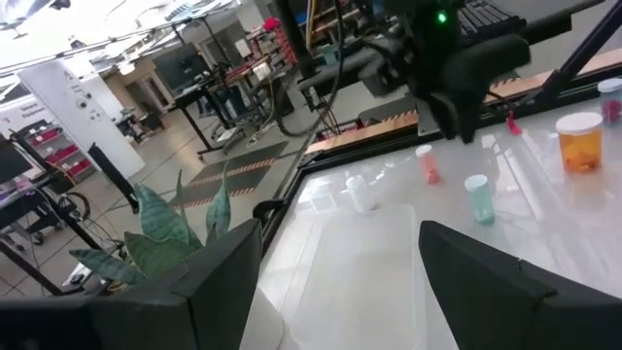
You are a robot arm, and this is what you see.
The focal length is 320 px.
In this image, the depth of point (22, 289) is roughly 2789mm.
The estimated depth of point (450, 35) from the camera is 304mm.
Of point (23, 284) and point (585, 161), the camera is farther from point (23, 284).
